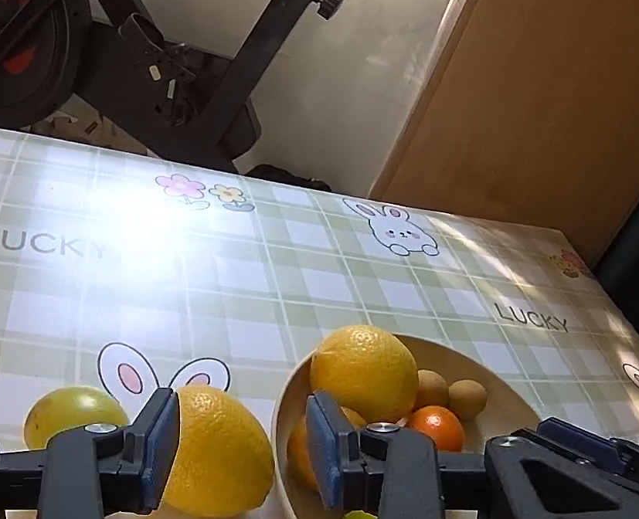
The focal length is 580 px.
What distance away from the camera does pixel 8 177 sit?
0.38 meters

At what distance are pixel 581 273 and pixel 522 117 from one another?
196 mm

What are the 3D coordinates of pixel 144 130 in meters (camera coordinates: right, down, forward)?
(-0.357, -0.269, 1.139)

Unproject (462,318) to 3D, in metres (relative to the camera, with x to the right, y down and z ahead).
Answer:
(0.116, 0.047, 0.457)

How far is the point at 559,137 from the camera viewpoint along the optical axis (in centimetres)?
65.6

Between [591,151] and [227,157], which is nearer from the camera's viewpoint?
[591,151]

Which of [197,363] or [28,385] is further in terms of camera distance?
[197,363]

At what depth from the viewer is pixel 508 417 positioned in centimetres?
35.5

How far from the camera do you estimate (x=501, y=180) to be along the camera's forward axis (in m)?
0.70

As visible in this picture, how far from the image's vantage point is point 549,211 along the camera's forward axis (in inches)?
27.93

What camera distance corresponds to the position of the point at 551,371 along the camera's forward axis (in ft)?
1.47

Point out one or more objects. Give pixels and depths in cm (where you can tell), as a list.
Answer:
- exercise bike [136,0]: 97.4 cm
- green fruit [70,413]
- plate [507,394]: 36.1 cm

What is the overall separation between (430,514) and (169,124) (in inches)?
42.63

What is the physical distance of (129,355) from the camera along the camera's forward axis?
0.986 feet

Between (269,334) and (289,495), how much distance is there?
0.400 ft

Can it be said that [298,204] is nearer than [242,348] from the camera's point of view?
No

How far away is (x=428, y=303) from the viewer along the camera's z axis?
17.86 inches

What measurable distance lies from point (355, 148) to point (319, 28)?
1.088ft
